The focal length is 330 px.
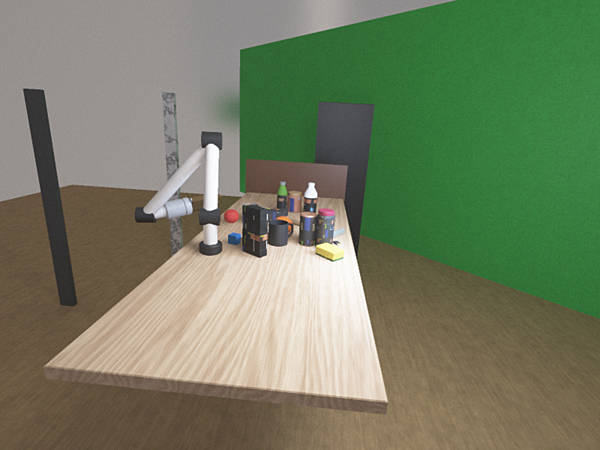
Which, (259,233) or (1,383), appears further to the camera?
(1,383)

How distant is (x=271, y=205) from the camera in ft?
6.15

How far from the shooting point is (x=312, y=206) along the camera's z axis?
165.4 centimetres

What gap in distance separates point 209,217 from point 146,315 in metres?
0.41

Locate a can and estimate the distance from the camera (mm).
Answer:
(307, 229), 1248 mm

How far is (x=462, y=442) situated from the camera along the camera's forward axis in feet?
4.96

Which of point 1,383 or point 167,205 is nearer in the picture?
point 167,205

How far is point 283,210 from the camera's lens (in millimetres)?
1601

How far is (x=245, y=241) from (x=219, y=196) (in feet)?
1.09

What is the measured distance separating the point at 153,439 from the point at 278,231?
3.540ft

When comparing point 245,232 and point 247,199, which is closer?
point 245,232

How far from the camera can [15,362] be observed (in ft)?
6.00

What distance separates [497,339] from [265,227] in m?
2.03

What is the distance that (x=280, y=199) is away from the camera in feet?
5.55

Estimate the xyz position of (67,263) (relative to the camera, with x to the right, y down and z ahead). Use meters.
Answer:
(-1.594, 0.264, 2.284)

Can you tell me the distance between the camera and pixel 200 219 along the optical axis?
3.613 feet

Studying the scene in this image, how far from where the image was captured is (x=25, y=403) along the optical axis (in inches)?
62.29

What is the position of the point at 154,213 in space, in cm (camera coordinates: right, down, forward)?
(-55.0, -4.4, 126.4)

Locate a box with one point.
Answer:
[254,230]

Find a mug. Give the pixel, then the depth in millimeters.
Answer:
(279, 232), 1239 millimeters
